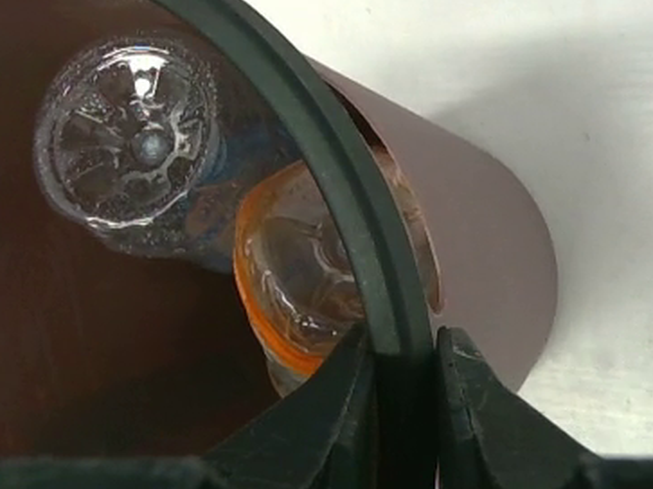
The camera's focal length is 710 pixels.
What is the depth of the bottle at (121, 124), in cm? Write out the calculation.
Physical size ≈ 6.4 cm
Endpoints: (52, 83), (242, 196)
Size in the image = √((242 − 52)² + (196 − 83)²) = 221 px
Distance = focal length × physical size ÷ size in the image = 710 × 6.4 ÷ 221 = 20.6 cm
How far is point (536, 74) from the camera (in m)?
0.349
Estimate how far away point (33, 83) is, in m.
0.199
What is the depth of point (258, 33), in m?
0.134
